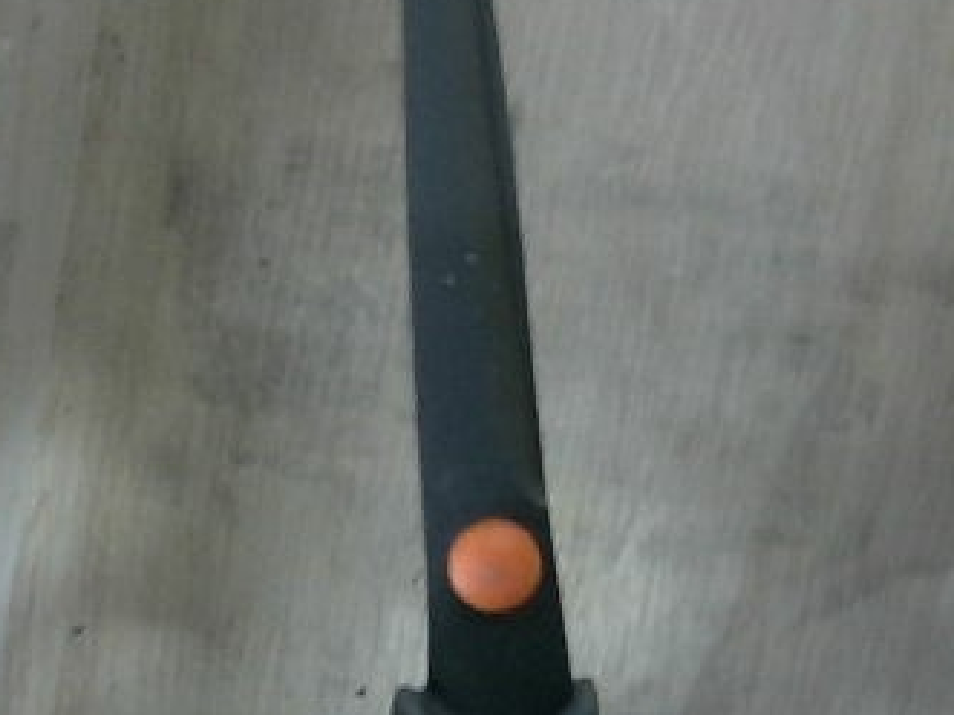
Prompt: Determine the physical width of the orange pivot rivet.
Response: approximately 1.0 cm

